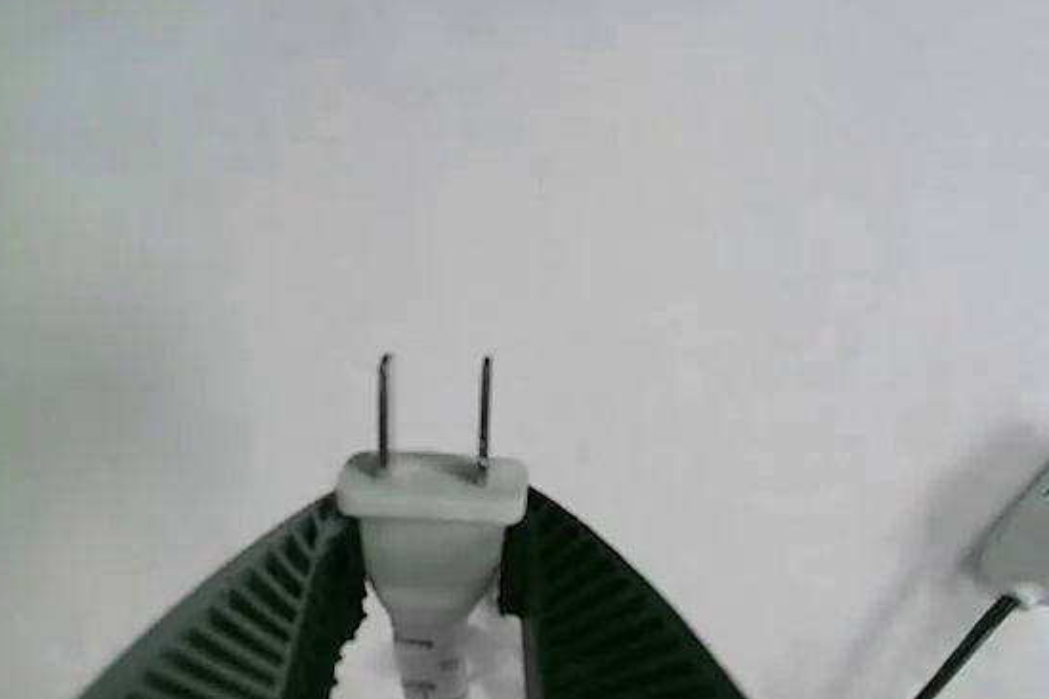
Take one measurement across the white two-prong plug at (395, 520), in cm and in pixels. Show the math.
Physical size ≈ 2.3 cm
Opposite edges: (337, 503), (500, 552)
Apparent size = √((500 − 337)² + (552 − 503)²) = 170 px
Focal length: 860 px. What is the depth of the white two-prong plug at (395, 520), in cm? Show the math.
Distance = focal length × physical size ÷ apparent size = 860 × 2.3 ÷ 170 = 11.6 cm
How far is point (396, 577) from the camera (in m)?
0.12
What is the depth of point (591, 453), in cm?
27.8
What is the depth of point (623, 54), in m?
0.32
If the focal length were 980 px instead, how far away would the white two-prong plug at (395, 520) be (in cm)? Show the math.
Distance = focal length × physical size ÷ apparent size = 980 × 2.3 ÷ 170 = 13.3 cm
